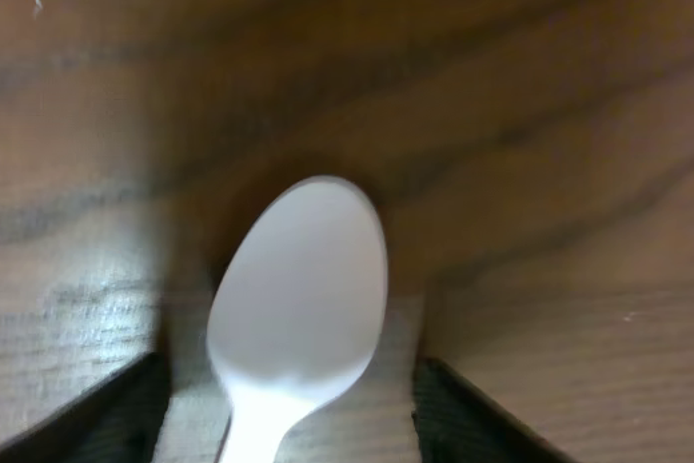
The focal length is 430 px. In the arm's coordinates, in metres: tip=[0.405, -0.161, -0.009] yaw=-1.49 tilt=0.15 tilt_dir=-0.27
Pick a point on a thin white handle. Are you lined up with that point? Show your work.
Thin white handle: pixel (255, 436)
Spot straight below the gripper: (287, 389)
Gap right in the image ≈ -0.008 m
Gap up in the image ≈ -0.013 m
Image right, in the arm's axes = (cos(yaw), sin(yaw)) = (cos(-1.49), sin(-1.49)) = (0.081, -0.997)
Image up, in the arm's axes = (-sin(yaw), cos(yaw)) = (0.997, 0.081)
Move = gap right × image right + gap up × image up = -0.008 × (0.081, -0.997) + (-0.013) × (0.997, 0.081) = (-0.014, 0.007) m
Goal = tip + move = (0.405, -0.161) + (-0.014, 0.007) = (0.391, -0.154) m
Length of the move = √((-0.014)² + 0.007²) = 0.016 m
Lined up (within 0.02 m)? 0.016 < 0.02, so yes
